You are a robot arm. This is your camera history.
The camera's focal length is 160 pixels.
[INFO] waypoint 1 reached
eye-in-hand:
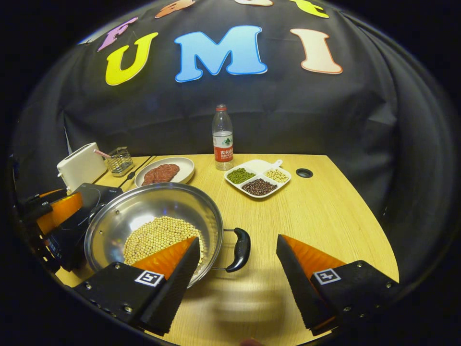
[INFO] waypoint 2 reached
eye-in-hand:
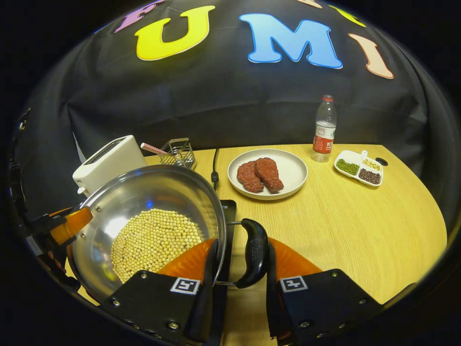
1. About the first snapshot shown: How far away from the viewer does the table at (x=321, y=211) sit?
0.296 meters
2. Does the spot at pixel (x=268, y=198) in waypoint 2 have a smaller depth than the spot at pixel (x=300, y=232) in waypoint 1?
No
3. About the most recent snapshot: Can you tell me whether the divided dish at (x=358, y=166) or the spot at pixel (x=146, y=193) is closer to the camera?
The spot at pixel (x=146, y=193)
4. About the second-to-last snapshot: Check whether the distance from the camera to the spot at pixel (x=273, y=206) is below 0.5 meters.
Yes
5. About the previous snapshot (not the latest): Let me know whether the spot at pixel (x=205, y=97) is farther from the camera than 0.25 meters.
Yes
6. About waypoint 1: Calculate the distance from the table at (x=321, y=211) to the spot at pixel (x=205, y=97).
0.560 meters
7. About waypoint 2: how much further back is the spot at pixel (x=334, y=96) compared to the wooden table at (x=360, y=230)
0.187 meters
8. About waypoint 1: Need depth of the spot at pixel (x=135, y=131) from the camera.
0.616 meters
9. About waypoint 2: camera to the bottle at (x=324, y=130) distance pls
0.363 meters
